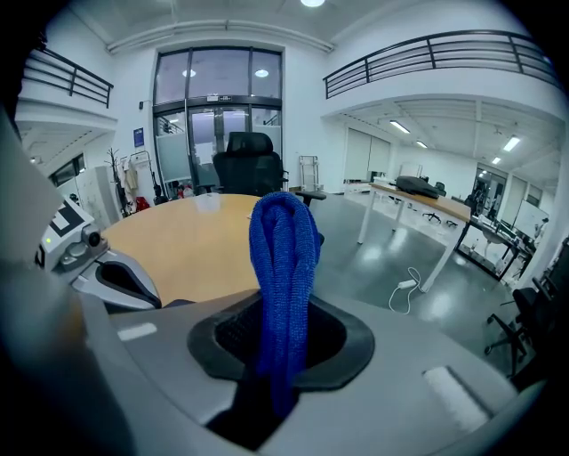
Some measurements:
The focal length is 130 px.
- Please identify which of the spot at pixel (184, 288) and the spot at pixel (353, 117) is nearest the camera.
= spot at pixel (184, 288)
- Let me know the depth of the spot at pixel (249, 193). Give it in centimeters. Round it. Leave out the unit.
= 94
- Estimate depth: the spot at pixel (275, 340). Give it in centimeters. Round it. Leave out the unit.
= 8
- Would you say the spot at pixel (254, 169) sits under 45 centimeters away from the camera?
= no
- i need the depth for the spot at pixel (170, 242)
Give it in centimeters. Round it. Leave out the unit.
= 34
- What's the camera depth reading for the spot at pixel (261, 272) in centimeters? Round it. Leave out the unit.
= 10
